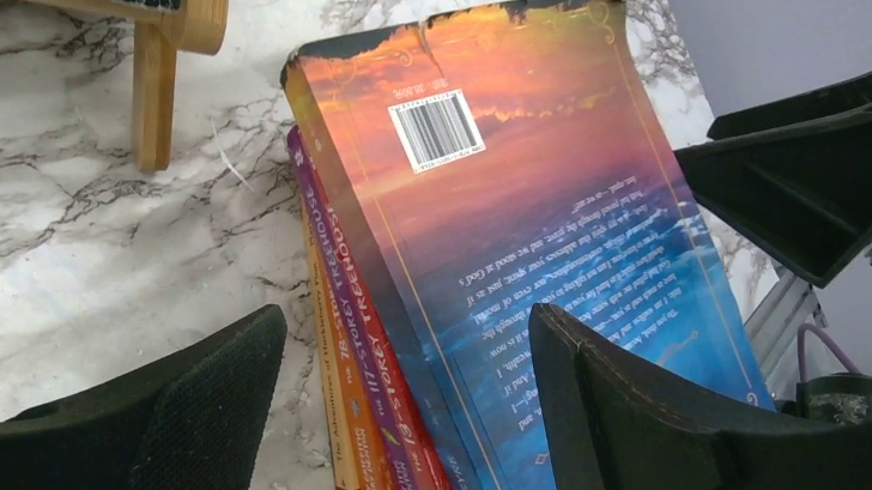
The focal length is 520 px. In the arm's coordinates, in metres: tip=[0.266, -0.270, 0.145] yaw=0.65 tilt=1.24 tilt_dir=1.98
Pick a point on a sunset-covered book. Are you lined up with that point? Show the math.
Sunset-covered book: pixel (509, 194)
Spot straight below the gripper: (256, 351)
Gap right in the image ≈ 0.042 m
Gap up in the image ≈ 0.046 m
Image right, in the arm's axes = (cos(yaw), sin(yaw)) = (cos(0.65), sin(0.65)) = (0.796, 0.605)
Image up, in the arm's axes = (-sin(yaw), cos(yaw)) = (-0.605, 0.796)
Move = gap right × image right + gap up × image up = 0.042 × (0.796, 0.605) + 0.046 × (-0.605, 0.796) = (0.006, 0.062) m
New position = tip + move = (0.266, -0.270) + (0.006, 0.062) = (0.272, -0.208) m
Length of the move = √(0.006² + 0.062²) = 0.062 m
Lined up (within 0.02 m)? 0.062 ≥ 0.02, so no
